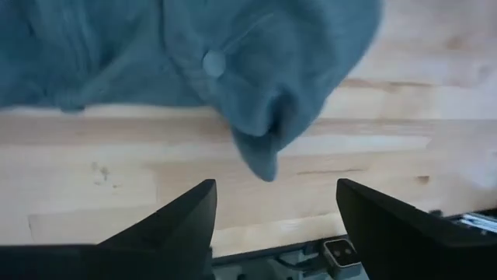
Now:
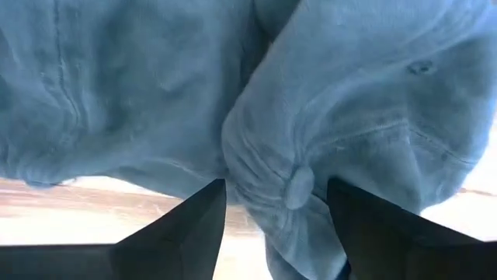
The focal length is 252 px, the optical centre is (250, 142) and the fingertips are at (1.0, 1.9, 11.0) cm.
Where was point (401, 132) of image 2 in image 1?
[276, 21]
